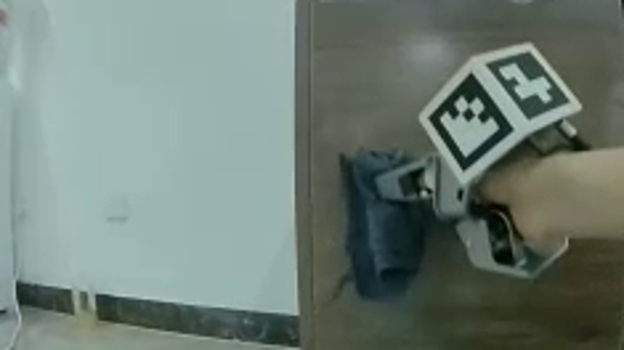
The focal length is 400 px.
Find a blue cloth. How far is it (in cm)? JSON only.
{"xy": [386, 234], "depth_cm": 39.8}
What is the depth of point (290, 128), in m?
0.994
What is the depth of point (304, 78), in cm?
43.3
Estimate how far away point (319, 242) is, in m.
0.447
